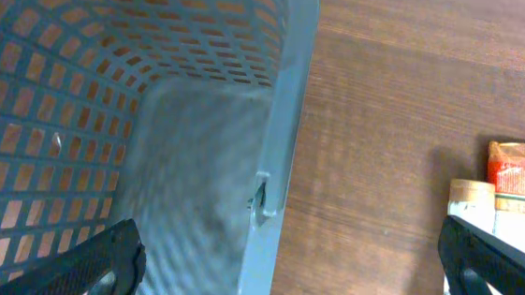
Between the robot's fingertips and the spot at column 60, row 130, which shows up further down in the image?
the robot's fingertips
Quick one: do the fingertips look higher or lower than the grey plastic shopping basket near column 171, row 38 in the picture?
lower
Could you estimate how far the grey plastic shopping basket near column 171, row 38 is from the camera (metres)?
0.324 metres
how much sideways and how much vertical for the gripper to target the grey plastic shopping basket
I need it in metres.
left: 0.129 metres, up: 0.015 metres
